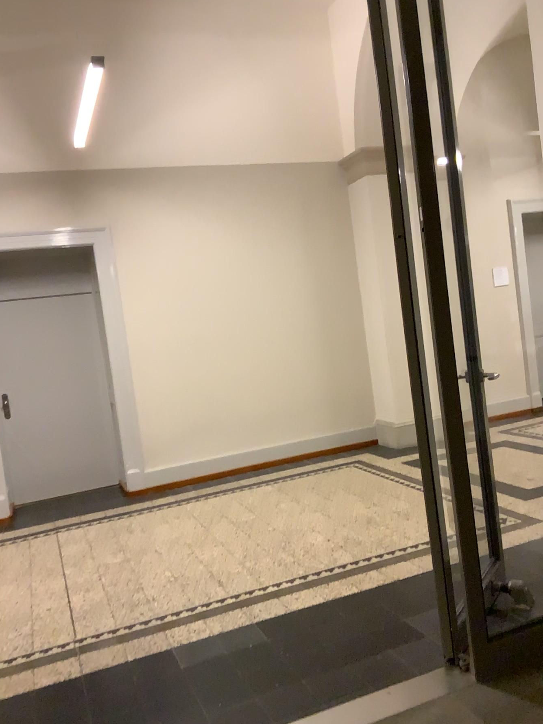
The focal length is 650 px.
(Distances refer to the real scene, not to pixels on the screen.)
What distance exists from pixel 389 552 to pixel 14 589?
2.28 m

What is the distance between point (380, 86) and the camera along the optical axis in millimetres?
2379

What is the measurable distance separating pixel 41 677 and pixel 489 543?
2012mm

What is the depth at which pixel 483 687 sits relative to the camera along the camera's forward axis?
2378mm

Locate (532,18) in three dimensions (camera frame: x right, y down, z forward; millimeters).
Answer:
(1213, -1594, 3004)

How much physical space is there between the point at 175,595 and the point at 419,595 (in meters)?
1.33

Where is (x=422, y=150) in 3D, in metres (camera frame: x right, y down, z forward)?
(0.56, -0.78, 2.38)

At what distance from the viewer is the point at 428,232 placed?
7.77 ft

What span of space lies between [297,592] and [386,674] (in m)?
0.97

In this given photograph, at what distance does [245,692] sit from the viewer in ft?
8.34

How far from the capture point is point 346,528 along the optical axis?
434 centimetres

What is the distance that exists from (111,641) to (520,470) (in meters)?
3.24

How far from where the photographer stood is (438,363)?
2466 mm

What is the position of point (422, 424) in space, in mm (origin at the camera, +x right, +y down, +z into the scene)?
(591, 244, 2535)

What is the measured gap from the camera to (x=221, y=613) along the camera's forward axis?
331cm

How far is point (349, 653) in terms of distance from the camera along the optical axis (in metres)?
2.75

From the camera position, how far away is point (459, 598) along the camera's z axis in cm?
247

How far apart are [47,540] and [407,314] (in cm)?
365
